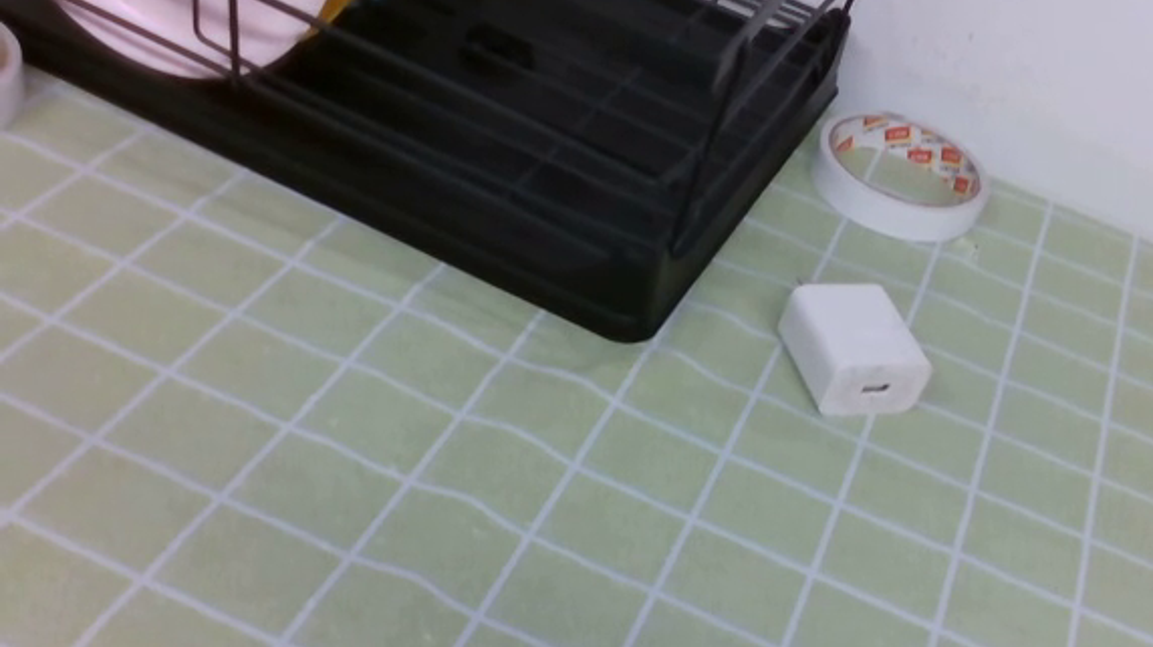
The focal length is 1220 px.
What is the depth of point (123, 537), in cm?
39.0
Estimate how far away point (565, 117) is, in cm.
59.9
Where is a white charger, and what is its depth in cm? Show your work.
Pixel: (857, 345)
Edges: (817, 284), (888, 413)
Apparent size = √((888 − 817)² + (413 − 284)²) = 147 px
Actual size ≈ 6.3 cm
Depth = focal length × actual size / apparent size = 1220 × 6.3 / 147 = 52.3 cm
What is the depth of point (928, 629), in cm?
44.2
